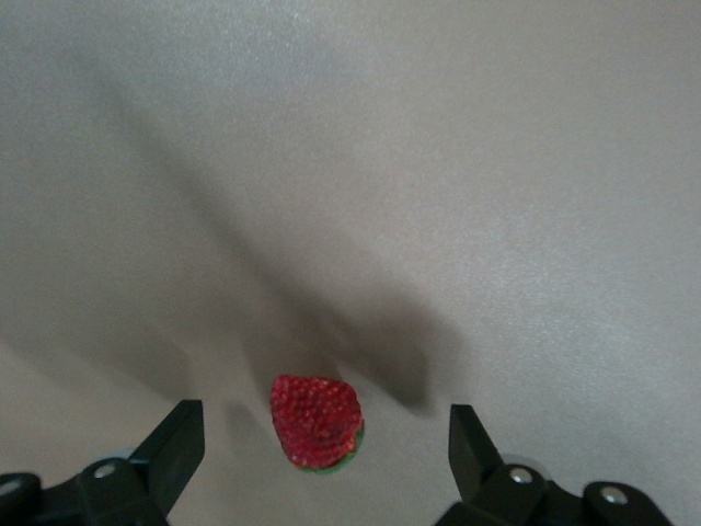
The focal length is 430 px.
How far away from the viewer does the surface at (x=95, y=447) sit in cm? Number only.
16.4
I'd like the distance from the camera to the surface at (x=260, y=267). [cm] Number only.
14.9
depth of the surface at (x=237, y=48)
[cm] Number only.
13.6
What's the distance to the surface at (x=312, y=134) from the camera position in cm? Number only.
14.0
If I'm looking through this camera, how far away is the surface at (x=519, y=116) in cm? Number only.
13.8
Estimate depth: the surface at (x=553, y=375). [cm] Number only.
15.4
